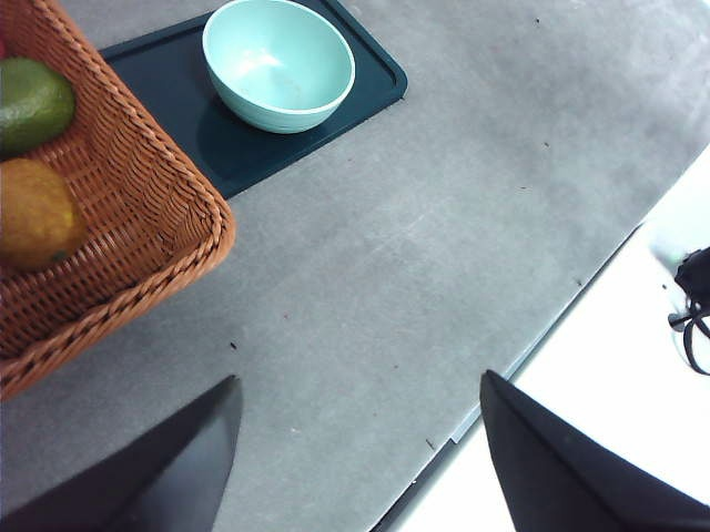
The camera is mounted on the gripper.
the plate near 168,83 horizontal side vs hand:
left
the green fruit near 33,102 horizontal side vs hand:
left
Euclidean distance to the basket near 134,212 from fingertips:
30.0cm
the bowl near 279,65 horizontal offset from tool tip:
left 7.8cm
the yellowish fruit near 36,214 separation from fingertips:
26.6cm
gripper advance to level with the plate near 168,83:
34.8cm
the green fruit near 33,102 offset from the gripper tips along pointing direction:
23.5cm
measured depth of the bowl near 279,65:
45.9cm
